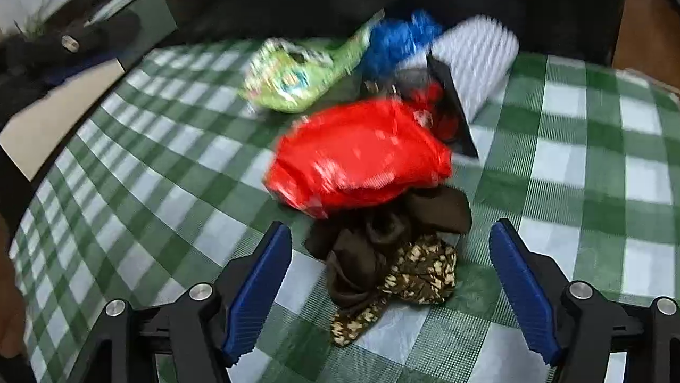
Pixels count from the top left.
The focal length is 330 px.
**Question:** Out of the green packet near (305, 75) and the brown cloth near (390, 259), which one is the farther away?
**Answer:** The green packet

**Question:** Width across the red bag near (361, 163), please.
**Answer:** 2.9 inches

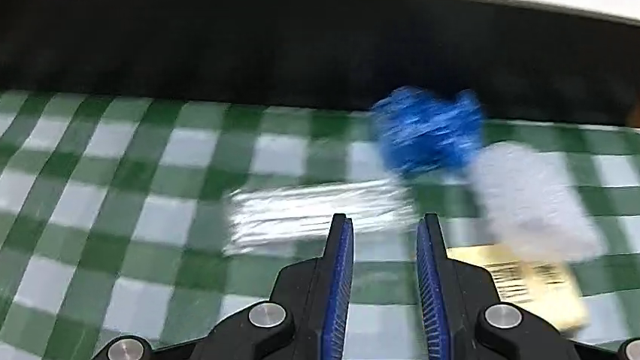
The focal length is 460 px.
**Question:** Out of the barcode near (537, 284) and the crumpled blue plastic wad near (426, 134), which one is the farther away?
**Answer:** The crumpled blue plastic wad

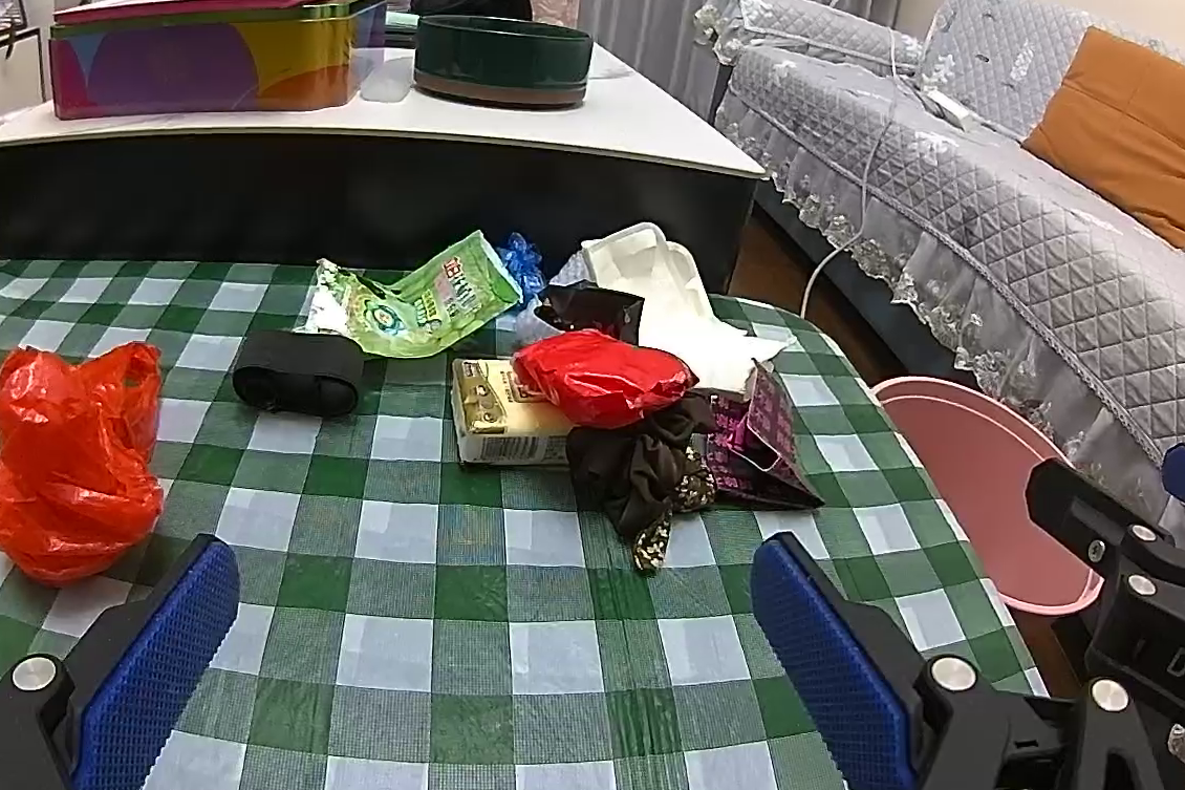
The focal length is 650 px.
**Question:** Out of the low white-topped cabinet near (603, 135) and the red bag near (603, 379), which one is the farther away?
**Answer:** The low white-topped cabinet

